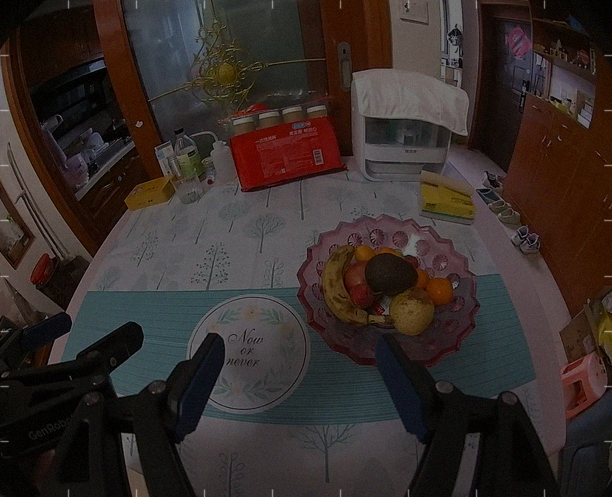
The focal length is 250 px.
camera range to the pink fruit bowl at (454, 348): 0.250 m
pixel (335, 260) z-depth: 0.373 m
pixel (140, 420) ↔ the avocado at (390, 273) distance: 0.312 m
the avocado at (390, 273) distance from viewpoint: 0.315 m
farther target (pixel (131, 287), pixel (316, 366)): Pixel (131, 287)
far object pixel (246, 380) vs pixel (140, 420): Pixel (246, 380)
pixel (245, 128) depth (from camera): 0.576 m
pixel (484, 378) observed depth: 0.268 m
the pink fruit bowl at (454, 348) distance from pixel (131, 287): 0.625 m
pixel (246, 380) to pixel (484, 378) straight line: 0.367 m
